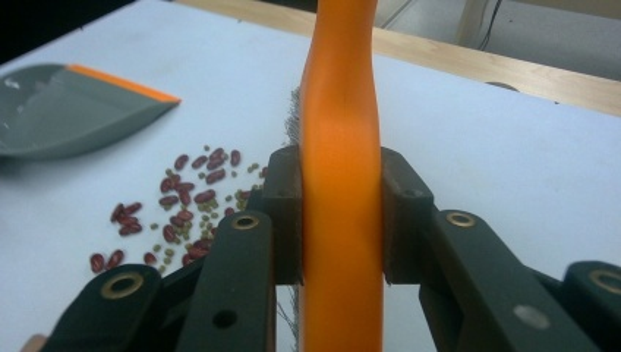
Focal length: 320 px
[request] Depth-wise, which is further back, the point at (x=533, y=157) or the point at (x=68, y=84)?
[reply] the point at (x=68, y=84)
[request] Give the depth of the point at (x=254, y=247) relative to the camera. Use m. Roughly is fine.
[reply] 0.06 m
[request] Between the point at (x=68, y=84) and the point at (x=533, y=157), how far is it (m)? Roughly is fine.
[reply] 0.48 m
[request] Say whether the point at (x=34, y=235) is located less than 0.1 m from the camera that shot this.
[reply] no
